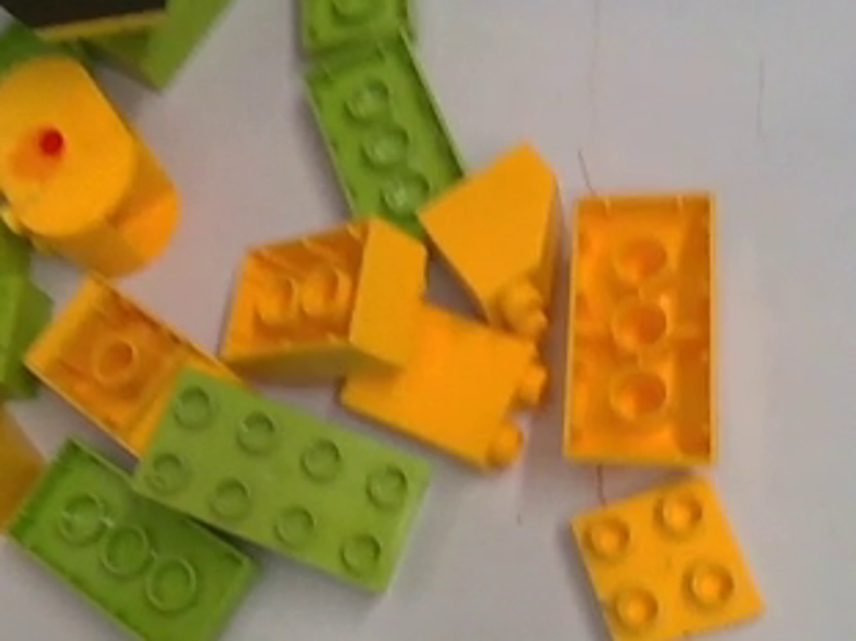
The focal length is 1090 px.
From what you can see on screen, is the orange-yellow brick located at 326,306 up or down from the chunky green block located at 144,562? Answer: Up
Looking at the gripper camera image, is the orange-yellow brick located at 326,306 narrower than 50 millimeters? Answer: Yes
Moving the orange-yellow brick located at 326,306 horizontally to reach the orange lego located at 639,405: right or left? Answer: Right
